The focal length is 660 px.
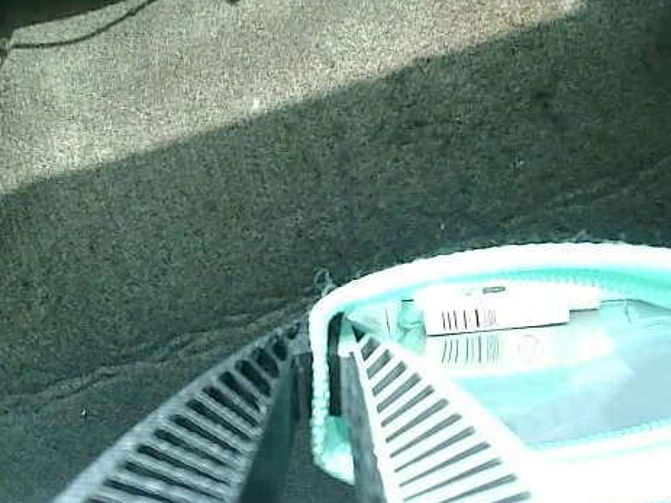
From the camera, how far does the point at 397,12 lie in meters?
0.265

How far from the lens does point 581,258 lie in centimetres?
12.8

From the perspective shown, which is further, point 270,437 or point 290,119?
point 290,119

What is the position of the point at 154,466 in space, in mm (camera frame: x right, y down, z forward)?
(-25, 29, 92)

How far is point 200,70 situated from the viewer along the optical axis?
0.898 feet

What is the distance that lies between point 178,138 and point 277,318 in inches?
3.38

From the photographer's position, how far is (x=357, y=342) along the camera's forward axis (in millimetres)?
130

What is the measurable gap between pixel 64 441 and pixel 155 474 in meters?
0.230

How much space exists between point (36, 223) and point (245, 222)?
0.088 m

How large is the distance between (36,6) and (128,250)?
0.354 feet

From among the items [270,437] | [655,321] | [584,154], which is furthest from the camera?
[584,154]

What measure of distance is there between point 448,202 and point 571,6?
0.092 m

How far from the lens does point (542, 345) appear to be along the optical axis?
170 millimetres

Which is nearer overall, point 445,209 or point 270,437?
point 270,437

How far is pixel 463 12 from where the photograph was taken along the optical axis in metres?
0.263

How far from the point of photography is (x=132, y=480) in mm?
90

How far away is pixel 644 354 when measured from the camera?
166 millimetres

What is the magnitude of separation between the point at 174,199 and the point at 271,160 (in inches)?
1.73

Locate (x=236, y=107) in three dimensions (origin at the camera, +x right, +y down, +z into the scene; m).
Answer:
(-0.041, -0.060, 0.274)

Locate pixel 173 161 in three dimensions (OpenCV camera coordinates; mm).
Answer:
(-68, -38, 278)

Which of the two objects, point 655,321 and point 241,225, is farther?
point 241,225

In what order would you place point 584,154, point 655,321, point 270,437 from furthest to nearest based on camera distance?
point 584,154 → point 655,321 → point 270,437

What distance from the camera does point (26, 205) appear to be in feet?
0.931
